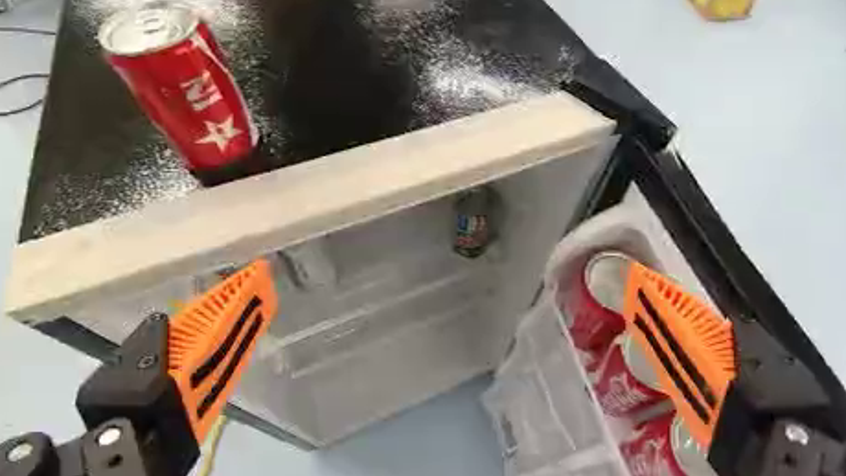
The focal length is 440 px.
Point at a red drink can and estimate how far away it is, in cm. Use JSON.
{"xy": [164, 50], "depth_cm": 24.4}
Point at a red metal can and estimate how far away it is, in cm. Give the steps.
Position in the image: (626, 385)
Edge pixels: (609, 351), (641, 415)
Span in the image = √((641 − 609)² + (415 − 351)²) = 72 px
True span ≈ 5.7 cm
Distance from the camera = focal length × true span / span in the image = 440 × 5.7 / 72 = 34.8 cm
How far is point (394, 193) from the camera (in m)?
0.316
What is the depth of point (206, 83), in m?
0.271
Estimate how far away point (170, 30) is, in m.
0.251
